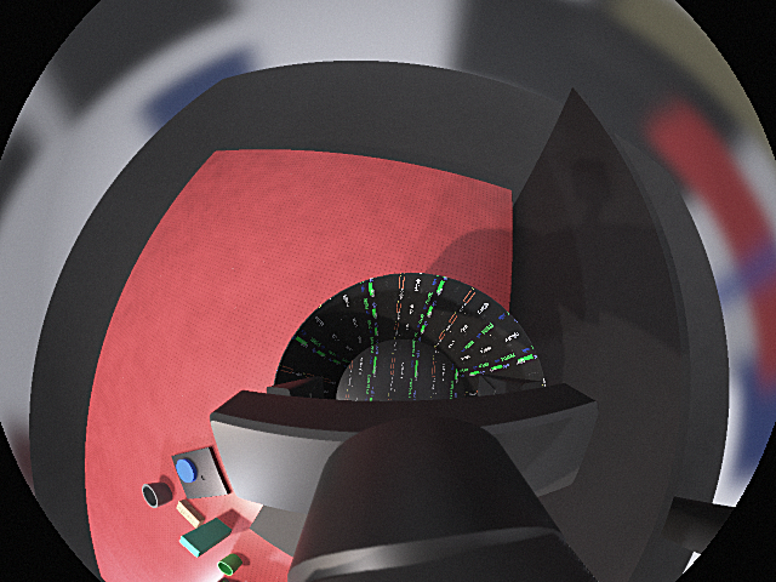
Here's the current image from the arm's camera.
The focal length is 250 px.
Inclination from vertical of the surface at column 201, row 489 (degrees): 90
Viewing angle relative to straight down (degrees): 23
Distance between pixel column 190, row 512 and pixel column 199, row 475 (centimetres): 10.2
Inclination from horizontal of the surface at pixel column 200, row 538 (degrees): 90
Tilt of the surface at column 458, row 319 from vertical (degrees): 2
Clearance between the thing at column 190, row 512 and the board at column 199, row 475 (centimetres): 1.7
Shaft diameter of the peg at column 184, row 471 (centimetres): 4.9
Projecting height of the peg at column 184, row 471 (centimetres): 1.2
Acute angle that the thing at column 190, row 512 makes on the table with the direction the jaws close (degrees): 29
